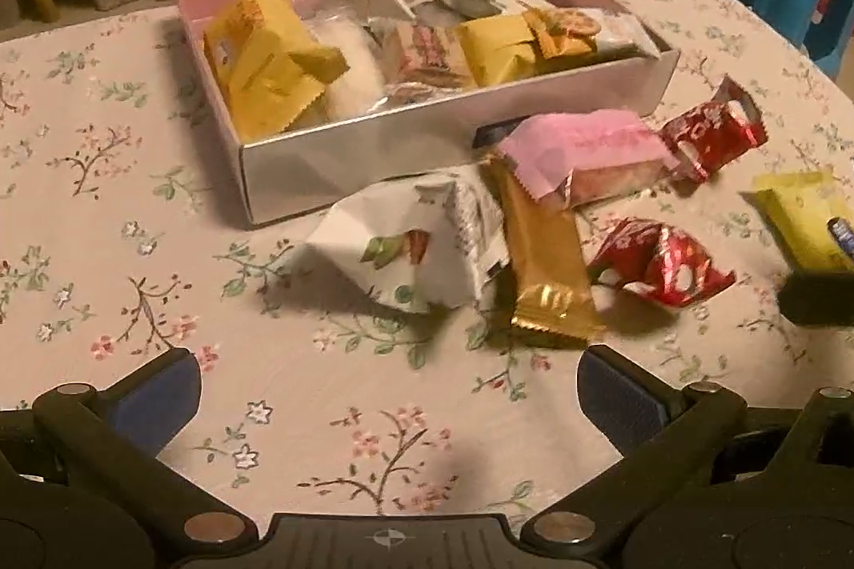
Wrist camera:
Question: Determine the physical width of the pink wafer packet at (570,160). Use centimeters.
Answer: About 4.2cm

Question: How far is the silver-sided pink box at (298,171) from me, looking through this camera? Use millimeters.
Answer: About 250mm

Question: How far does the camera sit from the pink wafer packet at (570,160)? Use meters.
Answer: About 0.252m

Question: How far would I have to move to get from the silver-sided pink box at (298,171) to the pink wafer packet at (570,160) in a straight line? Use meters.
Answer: About 0.117m

